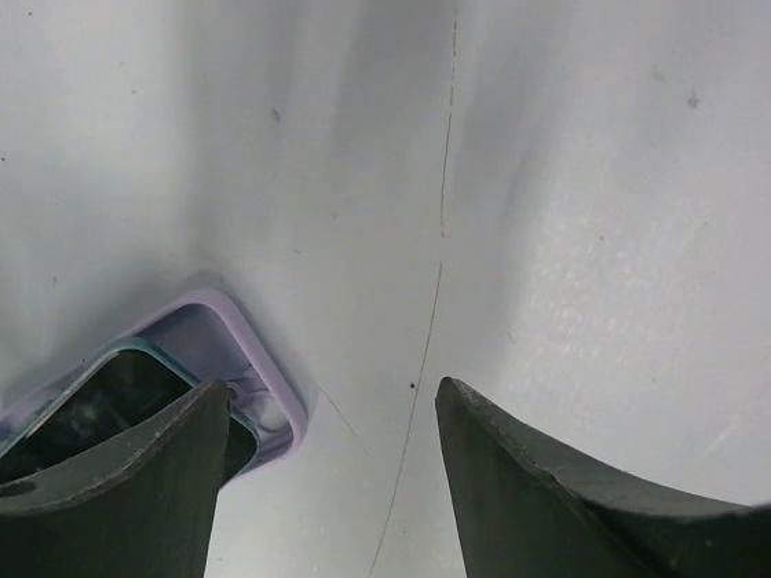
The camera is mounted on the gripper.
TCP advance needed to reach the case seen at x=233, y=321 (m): 0.053
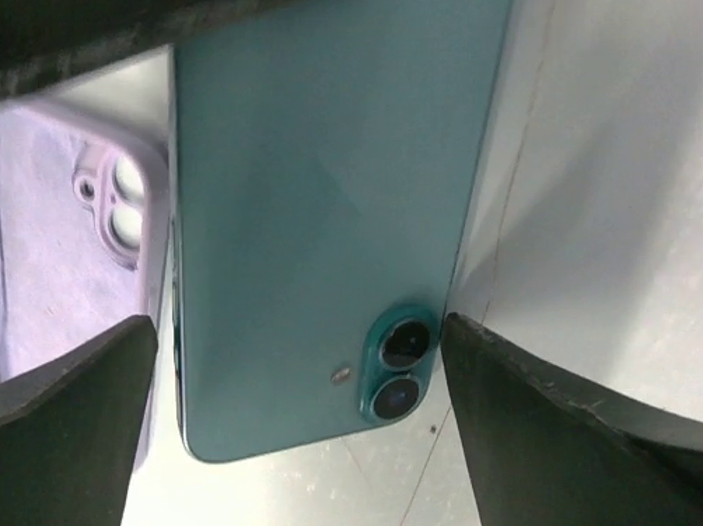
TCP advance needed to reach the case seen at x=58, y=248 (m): 0.053
